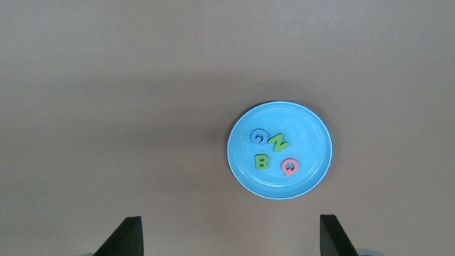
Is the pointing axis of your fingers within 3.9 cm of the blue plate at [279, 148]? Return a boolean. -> False
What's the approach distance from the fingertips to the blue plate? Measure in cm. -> 41.3 cm.
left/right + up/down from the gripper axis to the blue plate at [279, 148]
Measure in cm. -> Right: 6.9 cm, down: 6.0 cm.
